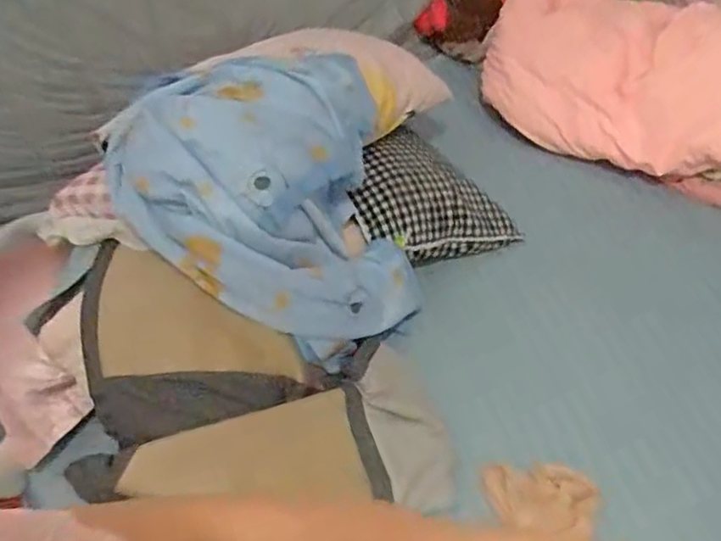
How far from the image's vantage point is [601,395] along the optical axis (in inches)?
56.85

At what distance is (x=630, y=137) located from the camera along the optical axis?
1446 millimetres

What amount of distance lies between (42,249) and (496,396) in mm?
1094

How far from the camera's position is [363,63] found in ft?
4.141

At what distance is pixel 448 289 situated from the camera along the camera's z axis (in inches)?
66.59

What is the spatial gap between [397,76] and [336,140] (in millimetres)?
288

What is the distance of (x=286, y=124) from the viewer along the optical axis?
997mm

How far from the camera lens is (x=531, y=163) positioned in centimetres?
167.3

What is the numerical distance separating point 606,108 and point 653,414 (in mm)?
724

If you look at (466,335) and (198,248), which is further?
(466,335)

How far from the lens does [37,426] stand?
0.980m

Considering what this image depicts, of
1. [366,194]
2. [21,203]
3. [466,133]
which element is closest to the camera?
[366,194]

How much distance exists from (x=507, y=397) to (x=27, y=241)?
1138 millimetres

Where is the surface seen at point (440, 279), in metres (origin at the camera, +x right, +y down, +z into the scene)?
(0.220, 0.024, 1.686)

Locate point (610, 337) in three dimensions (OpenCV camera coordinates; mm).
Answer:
(601, 162, 1479)

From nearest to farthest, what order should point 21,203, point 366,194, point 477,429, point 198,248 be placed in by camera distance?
point 198,248, point 366,194, point 21,203, point 477,429

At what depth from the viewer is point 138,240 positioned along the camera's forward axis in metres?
1.012

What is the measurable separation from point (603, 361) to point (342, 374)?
0.735 metres

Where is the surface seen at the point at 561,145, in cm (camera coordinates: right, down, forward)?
(49.4, -30.8, 151.3)

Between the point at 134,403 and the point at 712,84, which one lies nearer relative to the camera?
the point at 134,403

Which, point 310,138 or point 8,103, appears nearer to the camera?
point 310,138

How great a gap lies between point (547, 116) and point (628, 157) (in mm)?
222

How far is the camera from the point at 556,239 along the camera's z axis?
5.320 feet
